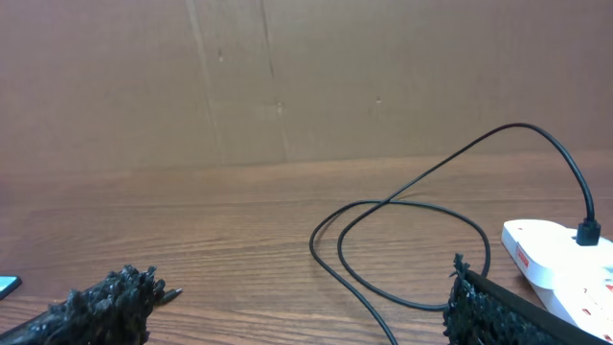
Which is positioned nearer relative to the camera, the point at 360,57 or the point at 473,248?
the point at 473,248

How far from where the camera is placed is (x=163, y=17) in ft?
1.92

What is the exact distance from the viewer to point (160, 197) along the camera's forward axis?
1.922 ft

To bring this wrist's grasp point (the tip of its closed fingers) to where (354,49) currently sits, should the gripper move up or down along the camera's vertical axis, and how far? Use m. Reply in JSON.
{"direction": "up", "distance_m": 0.251}

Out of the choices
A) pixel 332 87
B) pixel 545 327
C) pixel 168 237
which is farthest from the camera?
pixel 332 87

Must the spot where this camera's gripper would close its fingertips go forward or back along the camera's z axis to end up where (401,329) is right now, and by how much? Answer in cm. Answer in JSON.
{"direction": "forward", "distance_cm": 18.5}

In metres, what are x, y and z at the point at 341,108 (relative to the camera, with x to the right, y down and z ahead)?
(0.073, -0.120, 0.598)

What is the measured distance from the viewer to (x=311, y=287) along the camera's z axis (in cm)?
33.9

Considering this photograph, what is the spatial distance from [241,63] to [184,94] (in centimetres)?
14.4

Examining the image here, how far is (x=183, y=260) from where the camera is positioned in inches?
16.12

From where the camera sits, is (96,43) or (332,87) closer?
(332,87)

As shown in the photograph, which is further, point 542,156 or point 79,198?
point 79,198

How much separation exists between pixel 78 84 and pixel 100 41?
0.12 m

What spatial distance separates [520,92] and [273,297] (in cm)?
52.7

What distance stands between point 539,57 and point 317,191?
1.399ft

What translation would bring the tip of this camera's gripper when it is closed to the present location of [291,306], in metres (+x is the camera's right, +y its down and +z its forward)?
(-0.012, 0.105, 0.225)

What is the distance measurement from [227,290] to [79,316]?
305mm

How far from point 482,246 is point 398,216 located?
4.31 inches

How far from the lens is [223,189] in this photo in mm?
584

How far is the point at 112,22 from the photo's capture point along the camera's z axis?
23.81 inches

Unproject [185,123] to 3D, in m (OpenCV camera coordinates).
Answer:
(-0.255, -0.103, 0.668)

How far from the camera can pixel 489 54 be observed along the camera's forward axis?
51.5 centimetres

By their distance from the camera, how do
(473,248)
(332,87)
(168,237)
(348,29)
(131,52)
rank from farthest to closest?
1. (131,52)
2. (332,87)
3. (348,29)
4. (168,237)
5. (473,248)

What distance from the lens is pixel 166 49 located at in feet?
2.00

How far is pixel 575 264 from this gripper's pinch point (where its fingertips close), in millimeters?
278

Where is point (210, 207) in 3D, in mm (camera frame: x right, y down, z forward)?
(-159, 62, 530)

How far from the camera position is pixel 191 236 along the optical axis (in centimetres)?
45.8
